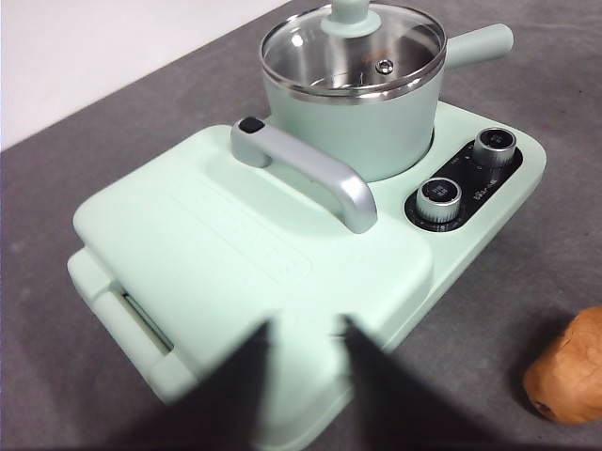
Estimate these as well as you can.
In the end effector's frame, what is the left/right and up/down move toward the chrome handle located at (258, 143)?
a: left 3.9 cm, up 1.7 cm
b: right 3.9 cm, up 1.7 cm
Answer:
a
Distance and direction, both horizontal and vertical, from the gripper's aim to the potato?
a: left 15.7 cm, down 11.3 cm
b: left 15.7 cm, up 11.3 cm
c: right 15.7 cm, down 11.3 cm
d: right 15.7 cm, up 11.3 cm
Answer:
c
